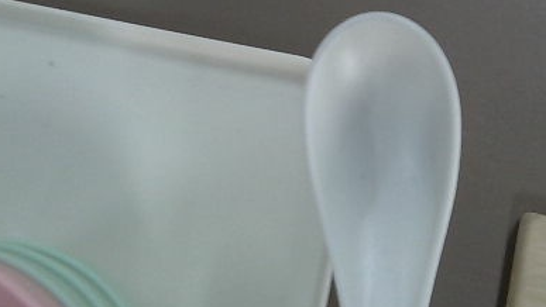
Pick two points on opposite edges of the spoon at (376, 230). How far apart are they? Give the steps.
Actual size ≈ 3.1 cm
Endpoints: (322, 230), (446, 230)
Apparent size = 446 - 322 = 124 px
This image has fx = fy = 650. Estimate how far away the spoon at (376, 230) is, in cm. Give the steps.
Distance from the camera = focal length × actual size / apparent size = 650 × 3.1 / 124 = 16.2 cm
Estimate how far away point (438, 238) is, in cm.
16.0
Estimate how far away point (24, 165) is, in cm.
33.9
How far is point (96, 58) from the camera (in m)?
0.34
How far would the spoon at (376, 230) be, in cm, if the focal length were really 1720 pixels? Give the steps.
Distance from the camera = focal length × actual size / apparent size = 1720 × 3.1 / 124 = 43.0 cm
